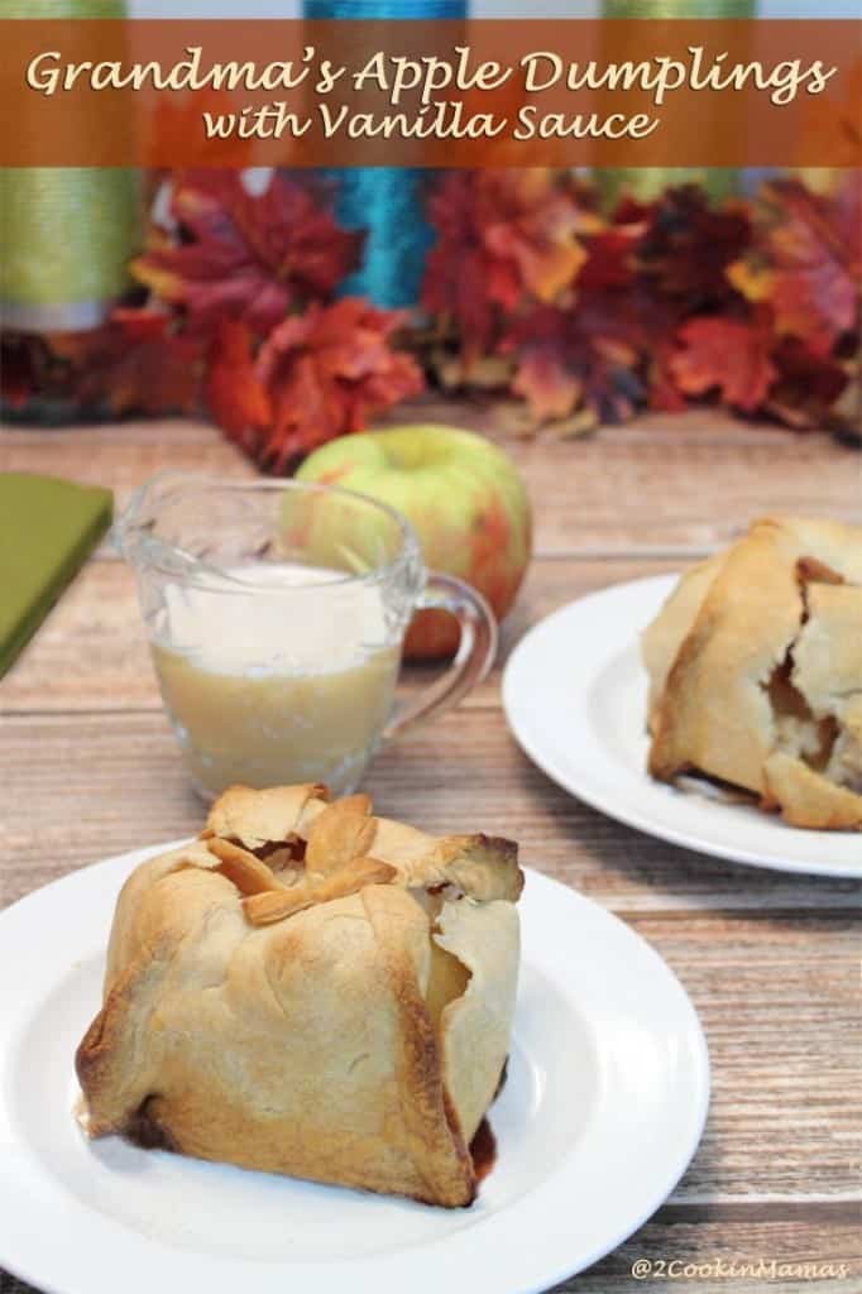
### Estimate depth: the green apple located at (441, 511).
~84.0 cm.

### how much behind the creamy sauce in pitcher located at (276, 675) is the red maple leaf located at (247, 252)
~28.7 cm.

### Please report the distance between the lens and the baked pastry dumpling located at (310, 995).
~58.9 cm.

### What's the range from the camera to the white ceramic plate located at (611, 741)?
~77.8 cm.

### please estimate depth for point (727, 834)
~71.7 cm.

### Compute the depth of point (362, 967) in camera coordinates.
~58.9 cm.

### The green apple located at (441, 511) to the baked pastry dumpling located at (310, 995), how far?
~27.8 cm.

